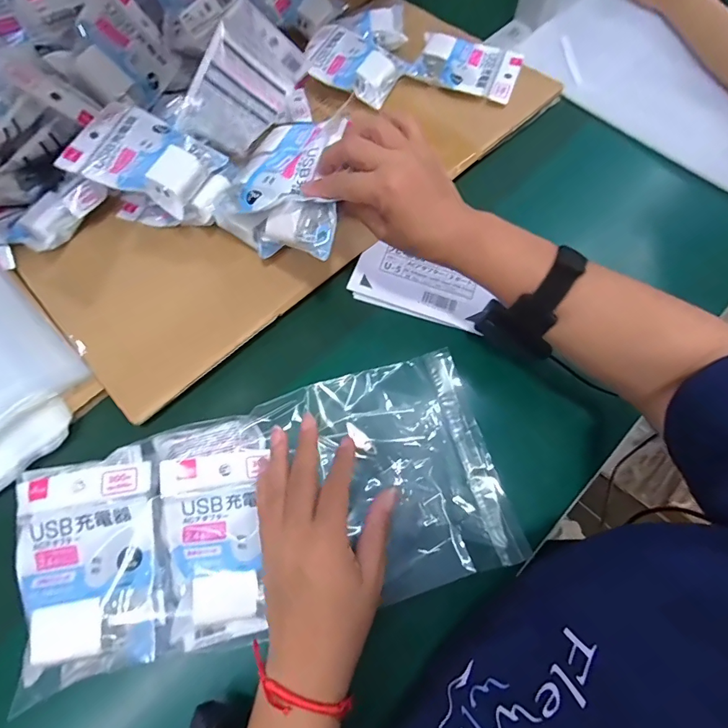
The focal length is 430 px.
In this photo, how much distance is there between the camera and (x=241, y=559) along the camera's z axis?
1.101ft

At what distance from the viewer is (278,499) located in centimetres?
30.2

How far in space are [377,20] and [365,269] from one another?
1.225 ft

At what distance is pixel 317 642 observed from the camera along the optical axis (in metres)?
0.262

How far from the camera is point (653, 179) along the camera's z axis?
53.3 centimetres

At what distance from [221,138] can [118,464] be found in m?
0.343

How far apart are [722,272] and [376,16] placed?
0.543 m

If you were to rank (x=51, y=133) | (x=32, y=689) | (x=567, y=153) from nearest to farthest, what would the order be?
(x=32, y=689), (x=51, y=133), (x=567, y=153)

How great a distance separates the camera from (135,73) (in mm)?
474

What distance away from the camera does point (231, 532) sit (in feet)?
1.114

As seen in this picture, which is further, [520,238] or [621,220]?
[621,220]

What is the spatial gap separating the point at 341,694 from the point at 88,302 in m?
0.412

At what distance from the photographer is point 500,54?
0.559 meters

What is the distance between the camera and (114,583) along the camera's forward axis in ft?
0.978

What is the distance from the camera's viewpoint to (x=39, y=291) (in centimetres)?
44.5

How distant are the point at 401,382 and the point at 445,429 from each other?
0.198 ft

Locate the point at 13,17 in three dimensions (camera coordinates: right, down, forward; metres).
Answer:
(-0.390, -0.386, 0.484)

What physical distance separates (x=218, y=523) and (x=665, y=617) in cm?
29.0

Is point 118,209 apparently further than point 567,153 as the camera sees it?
No

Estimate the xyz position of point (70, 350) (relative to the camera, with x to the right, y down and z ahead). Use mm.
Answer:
(-281, -13, 415)

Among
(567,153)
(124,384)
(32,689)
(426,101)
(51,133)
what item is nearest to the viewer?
(32,689)

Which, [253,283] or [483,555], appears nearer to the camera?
[483,555]

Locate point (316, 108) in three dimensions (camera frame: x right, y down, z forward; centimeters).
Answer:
(-6.0, -32.4, 54.9)
